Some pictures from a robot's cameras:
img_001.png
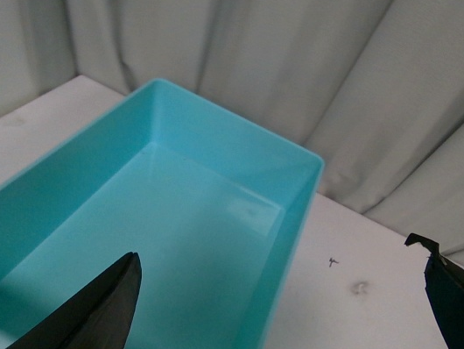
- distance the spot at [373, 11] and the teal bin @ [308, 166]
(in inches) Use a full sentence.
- The distance from the spot at [373, 11] to the teal bin @ [308, 166] is 7.0 in.
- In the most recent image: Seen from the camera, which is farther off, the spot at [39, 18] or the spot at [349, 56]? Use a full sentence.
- Out of the spot at [39, 18] and the spot at [349, 56], the one further from the camera is the spot at [39, 18].
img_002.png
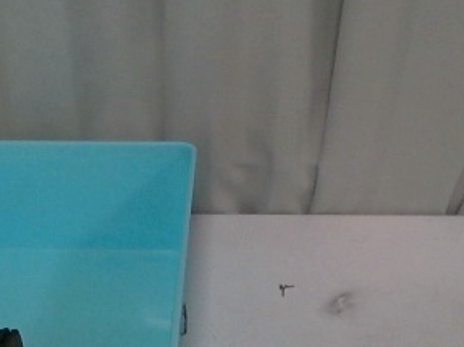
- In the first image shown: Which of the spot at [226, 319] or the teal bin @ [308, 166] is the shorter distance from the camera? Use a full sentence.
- Comparing how far the spot at [226, 319] and the teal bin @ [308, 166] are from the camera, the nearer is the spot at [226, 319].
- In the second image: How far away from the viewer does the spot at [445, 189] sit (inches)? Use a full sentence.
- The spot at [445, 189] lies at roughly 23.5 in from the camera.
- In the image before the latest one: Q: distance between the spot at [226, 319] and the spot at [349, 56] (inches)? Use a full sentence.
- The real-world distance between the spot at [226, 319] and the spot at [349, 56] is approximately 11.9 in.
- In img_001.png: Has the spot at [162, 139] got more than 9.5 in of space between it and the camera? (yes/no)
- yes
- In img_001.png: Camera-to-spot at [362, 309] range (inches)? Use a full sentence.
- The spot at [362, 309] lies at roughly 16.0 in from the camera.
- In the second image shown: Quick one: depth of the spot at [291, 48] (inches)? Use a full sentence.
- The spot at [291, 48] has a depth from the camera of 20.1 in.
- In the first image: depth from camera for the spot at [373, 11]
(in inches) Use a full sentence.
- Seen from the camera, the spot at [373, 11] lies at a depth of 13.0 in.
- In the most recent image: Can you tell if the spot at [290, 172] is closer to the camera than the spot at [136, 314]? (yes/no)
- no
